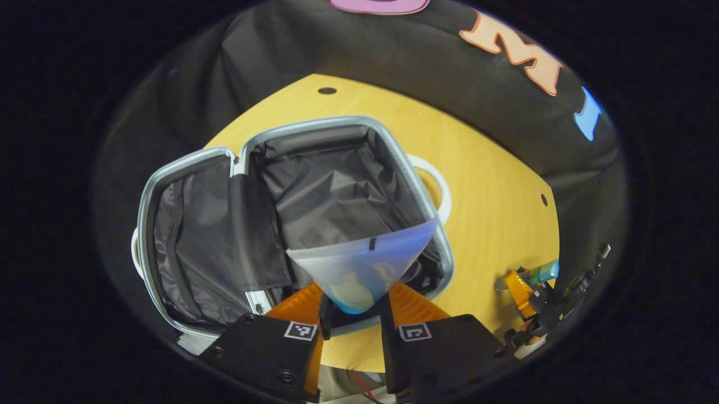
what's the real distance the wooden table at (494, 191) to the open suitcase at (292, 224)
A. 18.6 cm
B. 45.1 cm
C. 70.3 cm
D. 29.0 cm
B
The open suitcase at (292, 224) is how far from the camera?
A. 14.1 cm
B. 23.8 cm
B
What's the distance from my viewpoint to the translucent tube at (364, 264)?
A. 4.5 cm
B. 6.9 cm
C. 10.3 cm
B
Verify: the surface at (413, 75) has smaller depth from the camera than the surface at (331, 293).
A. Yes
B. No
B
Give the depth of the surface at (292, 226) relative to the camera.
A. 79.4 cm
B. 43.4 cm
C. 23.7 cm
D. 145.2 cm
C
